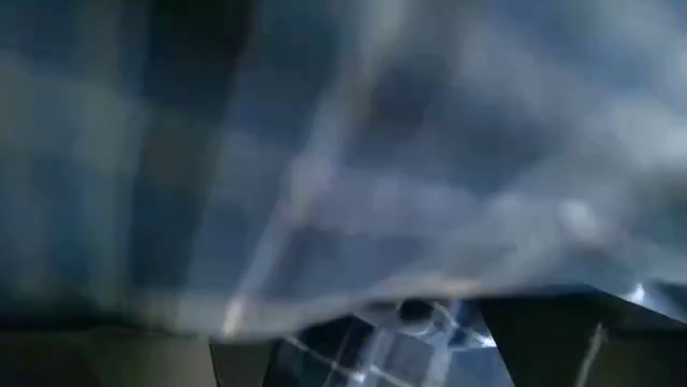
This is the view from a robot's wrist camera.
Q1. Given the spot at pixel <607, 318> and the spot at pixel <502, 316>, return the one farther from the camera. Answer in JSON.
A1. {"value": "spot at pixel <502, 316>"}

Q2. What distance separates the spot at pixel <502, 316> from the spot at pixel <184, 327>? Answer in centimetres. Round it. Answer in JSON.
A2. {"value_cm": 7}

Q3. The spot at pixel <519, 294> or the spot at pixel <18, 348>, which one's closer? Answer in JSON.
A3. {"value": "spot at pixel <18, 348>"}

